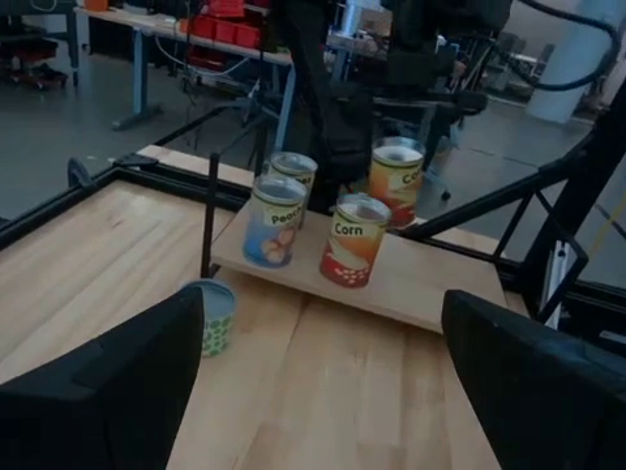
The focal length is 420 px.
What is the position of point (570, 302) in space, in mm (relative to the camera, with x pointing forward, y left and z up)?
(709, -424, -111)

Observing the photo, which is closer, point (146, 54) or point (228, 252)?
point (228, 252)

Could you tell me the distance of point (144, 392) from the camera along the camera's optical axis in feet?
0.23

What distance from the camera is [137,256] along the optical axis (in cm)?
58.3

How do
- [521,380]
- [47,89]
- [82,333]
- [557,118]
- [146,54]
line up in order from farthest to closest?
[557,118]
[47,89]
[146,54]
[82,333]
[521,380]

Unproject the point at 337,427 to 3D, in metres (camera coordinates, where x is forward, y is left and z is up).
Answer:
(0.420, -0.024, -0.192)

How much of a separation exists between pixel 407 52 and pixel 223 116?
12.279 feet

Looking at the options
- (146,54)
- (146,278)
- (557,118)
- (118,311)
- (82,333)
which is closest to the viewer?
(82,333)

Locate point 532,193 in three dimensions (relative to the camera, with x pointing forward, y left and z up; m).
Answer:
(0.646, -0.329, 0.062)

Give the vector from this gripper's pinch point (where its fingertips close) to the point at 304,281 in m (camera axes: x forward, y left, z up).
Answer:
(0.431, 0.016, -0.039)

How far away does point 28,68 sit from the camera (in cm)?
374.4

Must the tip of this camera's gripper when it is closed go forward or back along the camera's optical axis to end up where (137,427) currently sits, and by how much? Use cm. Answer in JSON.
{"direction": "back", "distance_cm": 4.1}

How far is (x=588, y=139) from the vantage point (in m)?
0.61

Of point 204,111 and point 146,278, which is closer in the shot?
point 146,278

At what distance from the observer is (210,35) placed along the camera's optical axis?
3052 mm

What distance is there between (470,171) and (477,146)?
91.1 cm

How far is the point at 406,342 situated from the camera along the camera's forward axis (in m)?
0.55

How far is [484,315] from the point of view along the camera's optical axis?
0.298ft

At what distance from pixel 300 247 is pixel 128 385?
540 mm

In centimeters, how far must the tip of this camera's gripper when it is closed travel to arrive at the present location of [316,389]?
37.5

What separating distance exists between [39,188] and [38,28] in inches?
94.60

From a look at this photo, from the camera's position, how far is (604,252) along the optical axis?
322.6cm

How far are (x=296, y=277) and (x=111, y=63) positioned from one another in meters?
5.56

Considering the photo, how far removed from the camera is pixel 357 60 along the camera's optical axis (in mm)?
2735

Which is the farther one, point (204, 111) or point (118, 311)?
point (204, 111)

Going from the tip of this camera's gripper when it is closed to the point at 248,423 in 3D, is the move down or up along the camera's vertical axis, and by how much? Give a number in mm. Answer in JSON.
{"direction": "down", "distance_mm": 161}

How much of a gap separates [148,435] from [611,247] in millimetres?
3989
